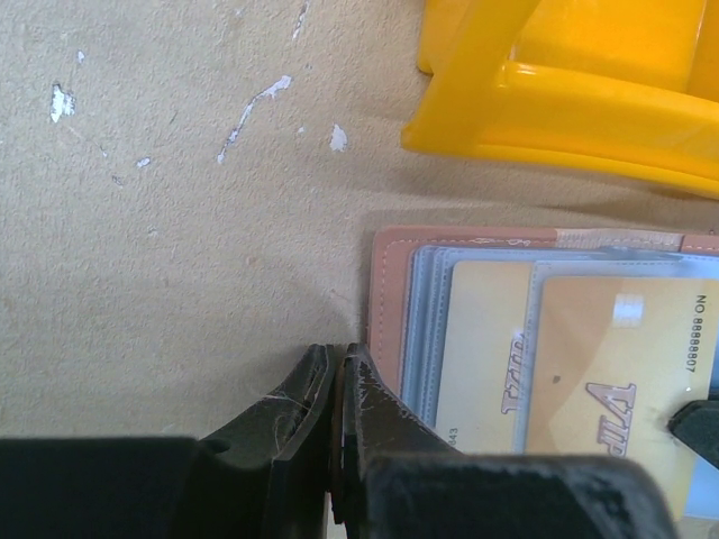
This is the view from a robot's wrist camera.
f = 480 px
**Question:** What depth would a depth sensor at the camera report for point (66, 357)? (Unit: cm)
**Answer:** 13.3 centimeters

**Question:** Give me the depth of point (344, 145). (Unit: cm)
**Answer:** 14.1 centimeters

**Question:** In this picture, how far from the camera is point (681, 455)? (Unit: cm)
**Answer:** 15.1 centimeters

**Question:** Between point (143, 109) and point (699, 355), what's the distance? (Unit: cm)
**Answer:** 17.4 centimeters

